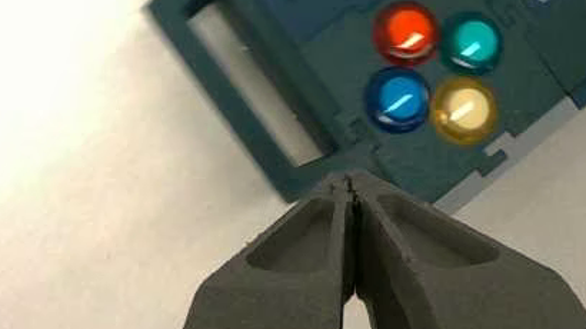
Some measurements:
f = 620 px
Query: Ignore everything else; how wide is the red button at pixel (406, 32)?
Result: approx. 3.0 centimeters
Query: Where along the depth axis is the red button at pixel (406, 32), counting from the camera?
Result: approx. 30.1 centimeters
